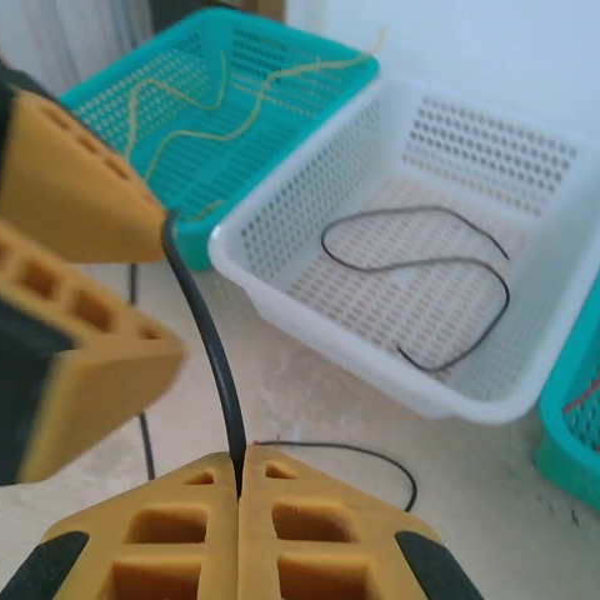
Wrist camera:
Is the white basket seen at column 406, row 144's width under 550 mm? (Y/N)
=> Y
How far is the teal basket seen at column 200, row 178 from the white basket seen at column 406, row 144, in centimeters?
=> I'd say 24.8 cm.
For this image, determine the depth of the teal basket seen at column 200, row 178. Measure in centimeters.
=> Around 60.2 cm.
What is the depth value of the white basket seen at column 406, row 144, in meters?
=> Depth: 0.576 m.
